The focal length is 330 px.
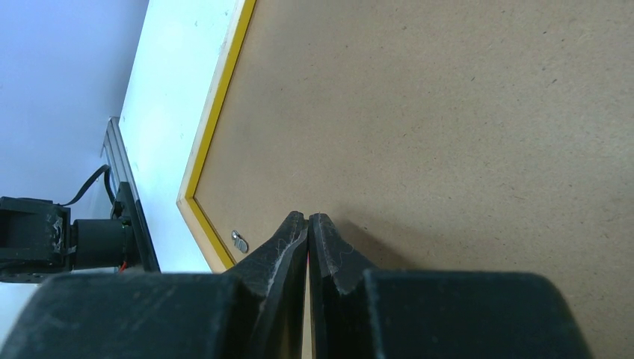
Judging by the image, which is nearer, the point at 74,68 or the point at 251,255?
the point at 251,255

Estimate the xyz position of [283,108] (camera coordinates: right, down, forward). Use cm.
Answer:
(-1.9, -4.4, 20.0)

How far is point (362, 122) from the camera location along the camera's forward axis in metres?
0.156

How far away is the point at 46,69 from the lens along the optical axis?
1.677 feet

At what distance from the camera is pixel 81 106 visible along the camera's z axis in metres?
0.565

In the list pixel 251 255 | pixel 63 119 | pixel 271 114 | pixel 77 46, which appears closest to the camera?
pixel 251 255

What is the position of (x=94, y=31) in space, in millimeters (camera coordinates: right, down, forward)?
(-353, -236, 514)

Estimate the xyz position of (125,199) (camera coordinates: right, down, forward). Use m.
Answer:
(-0.268, 0.029, 0.456)

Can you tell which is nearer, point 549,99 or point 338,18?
point 549,99

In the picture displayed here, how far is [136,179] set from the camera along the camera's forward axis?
1.516 ft

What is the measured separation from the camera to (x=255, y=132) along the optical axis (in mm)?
221

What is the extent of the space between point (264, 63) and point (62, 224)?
32.9cm

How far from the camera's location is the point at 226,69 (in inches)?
9.78

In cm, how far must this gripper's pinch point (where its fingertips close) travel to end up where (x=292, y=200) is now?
3.9

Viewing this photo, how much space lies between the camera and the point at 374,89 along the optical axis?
15.2cm

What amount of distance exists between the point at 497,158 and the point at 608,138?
0.030 m

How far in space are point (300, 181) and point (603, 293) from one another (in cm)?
13.2

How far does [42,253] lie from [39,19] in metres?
0.362

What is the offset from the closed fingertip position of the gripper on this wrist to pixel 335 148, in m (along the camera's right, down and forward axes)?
(0.014, -0.034, 0.018)

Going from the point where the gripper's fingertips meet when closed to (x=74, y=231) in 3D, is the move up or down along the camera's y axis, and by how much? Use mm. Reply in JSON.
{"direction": "down", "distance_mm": 45}

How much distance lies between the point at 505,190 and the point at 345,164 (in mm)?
72

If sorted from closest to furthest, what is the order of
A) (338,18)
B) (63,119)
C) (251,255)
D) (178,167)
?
(251,255) < (338,18) < (178,167) < (63,119)

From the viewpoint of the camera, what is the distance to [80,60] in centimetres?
52.6

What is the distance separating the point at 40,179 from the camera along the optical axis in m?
0.601

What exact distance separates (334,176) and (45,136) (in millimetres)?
631

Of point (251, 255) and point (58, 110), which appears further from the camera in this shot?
point (58, 110)

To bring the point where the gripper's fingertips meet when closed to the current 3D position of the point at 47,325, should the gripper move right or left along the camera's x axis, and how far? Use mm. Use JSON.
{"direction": "left", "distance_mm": 22}
